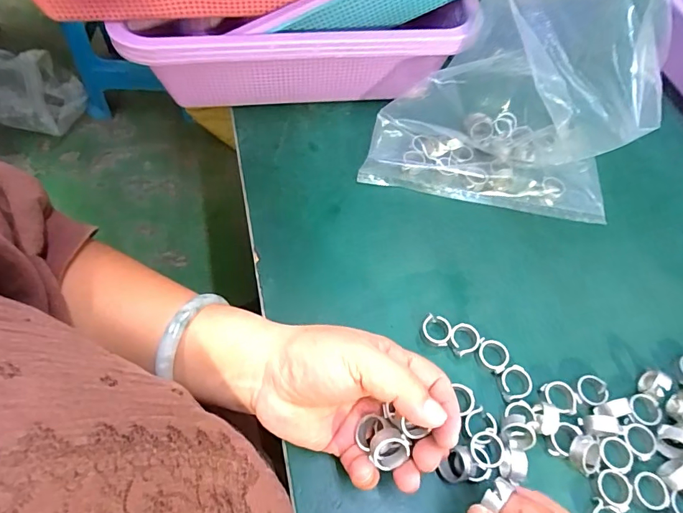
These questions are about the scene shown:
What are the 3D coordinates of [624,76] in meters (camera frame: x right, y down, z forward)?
(0.161, -0.102, 0.246)

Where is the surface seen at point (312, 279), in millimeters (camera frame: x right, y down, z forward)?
(-23, 18, 336)

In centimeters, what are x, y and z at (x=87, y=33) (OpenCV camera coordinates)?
(-72.0, -63.0, 122.5)

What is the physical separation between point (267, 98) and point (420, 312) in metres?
0.245

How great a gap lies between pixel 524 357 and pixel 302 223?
0.199 metres

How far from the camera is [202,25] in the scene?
0.353 meters

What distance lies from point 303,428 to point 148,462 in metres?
0.102

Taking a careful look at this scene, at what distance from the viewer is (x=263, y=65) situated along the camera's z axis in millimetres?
346

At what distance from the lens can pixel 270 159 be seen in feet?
1.278

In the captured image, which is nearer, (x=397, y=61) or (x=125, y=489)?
(x=125, y=489)

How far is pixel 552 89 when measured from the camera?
0.288 meters

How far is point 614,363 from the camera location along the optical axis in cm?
31.6

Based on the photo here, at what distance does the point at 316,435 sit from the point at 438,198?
0.226 meters

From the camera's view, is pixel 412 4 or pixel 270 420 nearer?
pixel 270 420

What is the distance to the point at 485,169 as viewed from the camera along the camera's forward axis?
379 mm

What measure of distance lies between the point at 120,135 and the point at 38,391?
141.3 cm

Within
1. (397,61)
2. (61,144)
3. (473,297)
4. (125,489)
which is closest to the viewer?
(125,489)

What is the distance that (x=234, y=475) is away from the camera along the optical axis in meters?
0.197

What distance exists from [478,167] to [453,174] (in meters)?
0.025

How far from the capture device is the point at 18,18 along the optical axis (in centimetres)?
171.5

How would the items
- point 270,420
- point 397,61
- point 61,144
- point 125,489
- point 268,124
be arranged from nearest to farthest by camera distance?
point 125,489, point 270,420, point 397,61, point 268,124, point 61,144

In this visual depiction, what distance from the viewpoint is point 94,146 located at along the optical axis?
132.5 centimetres

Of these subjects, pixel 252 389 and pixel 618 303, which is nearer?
pixel 252 389
